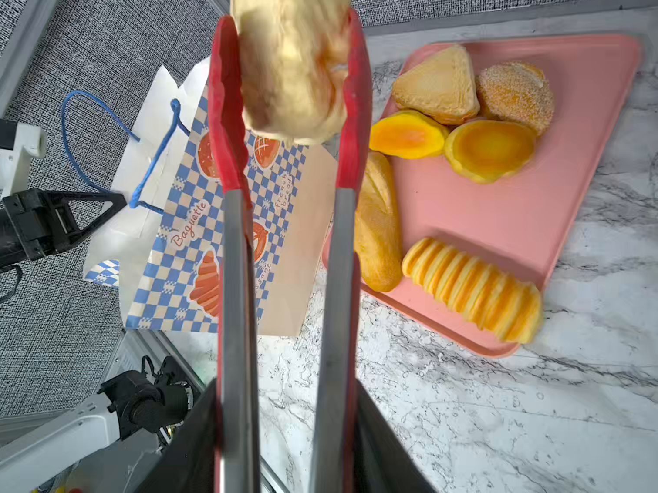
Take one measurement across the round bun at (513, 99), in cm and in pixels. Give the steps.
True size ≈ 6.9 cm
Edges: (506, 120), (527, 63)
Apparent size = sqrt((527 - 506)^2 + (120 - 63)^2) = 61 px
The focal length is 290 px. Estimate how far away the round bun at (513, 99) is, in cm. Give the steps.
Depth = focal length * true size / apparent size = 290 * 6.9 / 61 = 32.8 cm
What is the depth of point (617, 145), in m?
0.318
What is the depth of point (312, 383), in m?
0.439
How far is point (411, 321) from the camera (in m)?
0.385
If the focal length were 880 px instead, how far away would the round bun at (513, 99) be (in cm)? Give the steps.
Depth = focal length * true size / apparent size = 880 * 6.9 / 61 = 99.5 cm
